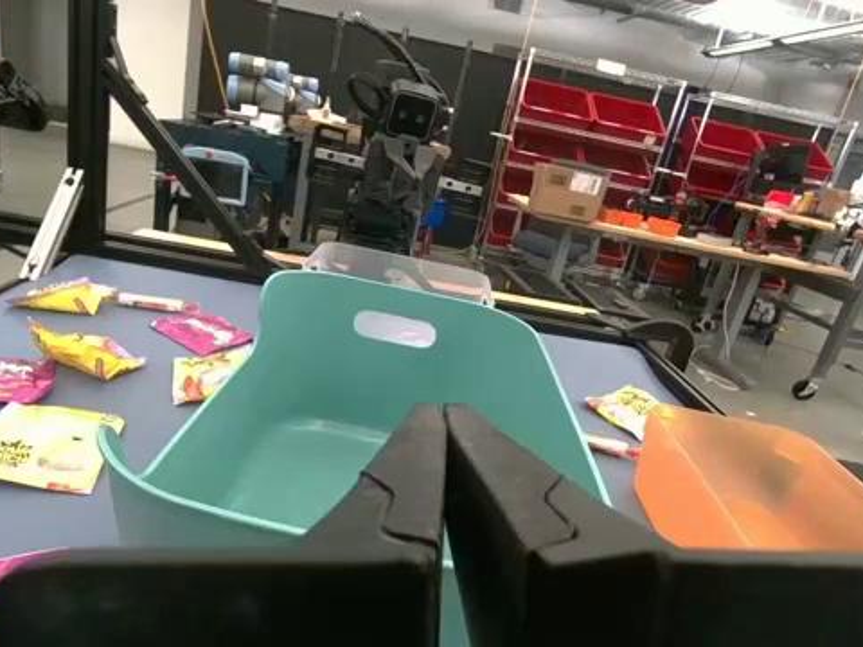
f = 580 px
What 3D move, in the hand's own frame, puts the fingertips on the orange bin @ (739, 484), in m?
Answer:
0.263 m to the right, 0.219 m down, 0.286 m forward
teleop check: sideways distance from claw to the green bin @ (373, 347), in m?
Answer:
0.024 m to the left
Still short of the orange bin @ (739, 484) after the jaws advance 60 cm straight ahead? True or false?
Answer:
false
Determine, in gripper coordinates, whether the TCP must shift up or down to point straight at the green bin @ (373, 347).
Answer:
down
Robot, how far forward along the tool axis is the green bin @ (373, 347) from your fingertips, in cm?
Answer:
~29.8 cm
